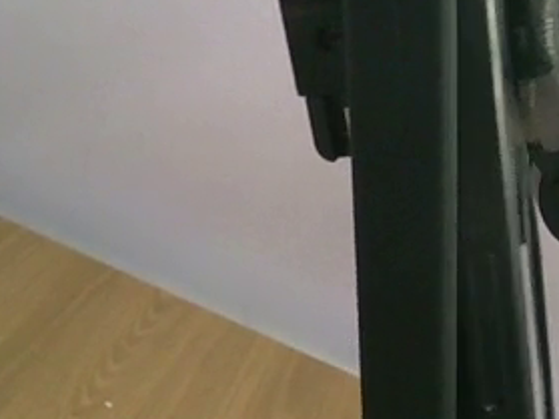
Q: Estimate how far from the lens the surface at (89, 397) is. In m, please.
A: I'd estimate 0.584 m.
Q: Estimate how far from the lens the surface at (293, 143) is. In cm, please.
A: 70.6 cm.
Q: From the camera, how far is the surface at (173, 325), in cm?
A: It's roughly 69.0 cm from the lens.
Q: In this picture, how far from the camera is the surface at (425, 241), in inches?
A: It's roughly 3.5 in from the lens.
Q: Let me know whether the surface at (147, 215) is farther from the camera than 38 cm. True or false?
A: true
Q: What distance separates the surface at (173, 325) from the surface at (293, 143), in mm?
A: Estimated: 188 mm.
